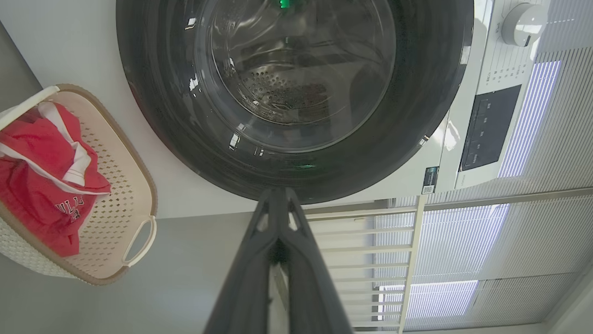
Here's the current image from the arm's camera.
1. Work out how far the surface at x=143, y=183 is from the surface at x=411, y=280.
Roughly 231.1 cm.
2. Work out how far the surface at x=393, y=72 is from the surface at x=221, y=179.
Roughly 34.4 cm.
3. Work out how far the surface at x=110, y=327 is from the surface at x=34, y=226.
Roughly 33.7 cm.
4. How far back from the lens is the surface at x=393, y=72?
Roughly 42.0 cm.
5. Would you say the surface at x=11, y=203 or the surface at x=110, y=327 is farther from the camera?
The surface at x=110, y=327.
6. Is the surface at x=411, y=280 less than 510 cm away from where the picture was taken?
Yes.
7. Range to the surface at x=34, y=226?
Roughly 36.9 cm.
